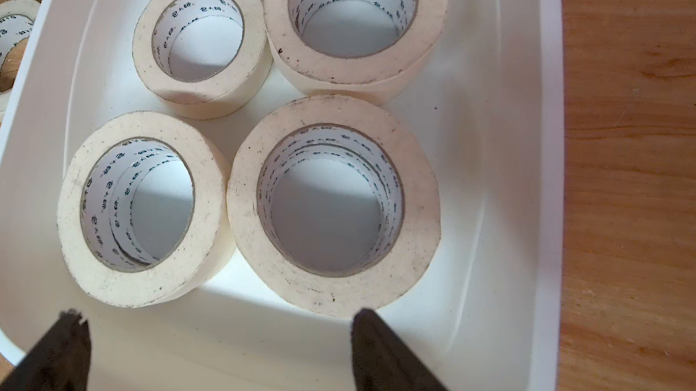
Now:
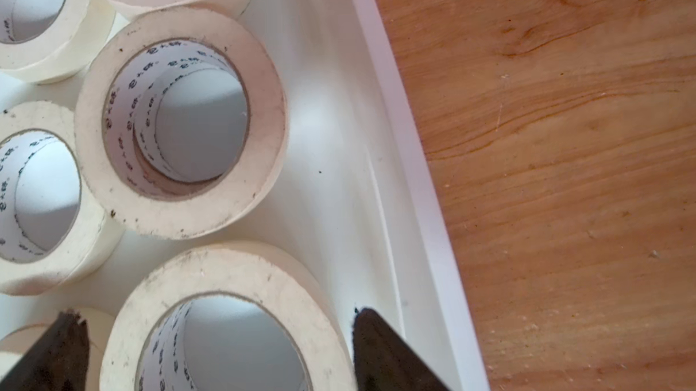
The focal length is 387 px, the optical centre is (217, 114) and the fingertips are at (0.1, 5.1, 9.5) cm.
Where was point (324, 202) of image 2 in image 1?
[430, 131]
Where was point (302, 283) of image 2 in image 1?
[416, 148]
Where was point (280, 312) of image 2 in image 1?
[395, 155]
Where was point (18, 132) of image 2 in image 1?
out of view
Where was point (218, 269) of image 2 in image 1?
[353, 112]
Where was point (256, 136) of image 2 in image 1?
[415, 32]
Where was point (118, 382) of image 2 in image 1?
[249, 161]
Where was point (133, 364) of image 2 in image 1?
[265, 154]
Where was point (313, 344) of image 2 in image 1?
[415, 185]
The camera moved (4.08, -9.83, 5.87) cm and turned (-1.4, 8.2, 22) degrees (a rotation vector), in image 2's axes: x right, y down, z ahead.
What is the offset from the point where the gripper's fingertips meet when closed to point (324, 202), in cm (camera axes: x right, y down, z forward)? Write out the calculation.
Same point in image 1: (430, 131)
Lens distortion: small
With the camera's turn undone = (430, 131) rotated by (1.4, -8.2, -22) degrees = (354, 55)
Parallax in y = 55 − 202 = -147 px
Pixels from centre = 55 − 114 = -59 px
Depth = (focal length × move down − pixels from centre × move ahead) / parallax = (387 × (-9.83) − (-59) × 5.87) / (-147) = (-3804.21 − (-346.33)) / (-147) = -3457.88 / (-147) = 23.5 cm
Right of the camera ≈ 6.5 cm
Down from the camera ≈ 5.0 cm
Offset = (right, down, depth) − fingertips = (6.5, 5.0, 23.5) − (0.1, 5.1, 9.5) = (6.4, -0.1, 14.0) cm
Between the fingers? no
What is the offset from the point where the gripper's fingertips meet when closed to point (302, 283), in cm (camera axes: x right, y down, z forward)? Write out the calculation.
Same point in image 1: (416, 148)
Lens distortion: small
With the camera's turn undone = (416, 148) rotated by (1.4, -8.2, -22) degrees = (348, 75)
Parallax in y = 75 − 283 = -208 px
Pixels from centre = 75 − 114 = -39 px
Depth = (focal length × move down − pixels from centre × move ahead) / parallax = (387 × (-9.83) − (-39) × 5.87) / (-208) = (-3804.21 − (-228.93)) / (-208) = -3575.28 / (-208) = 17.2 cm
Right of the camera ≈ 3.8 cm
Down from the camera ≈ 7.0 cm
Offset = (right, down, depth) − fingertips = (3.8, 7.0, 17.2) − (0.1, 5.1, 9.5) = (3.7, 1.9, 7.7) cm
Between the fingers? no
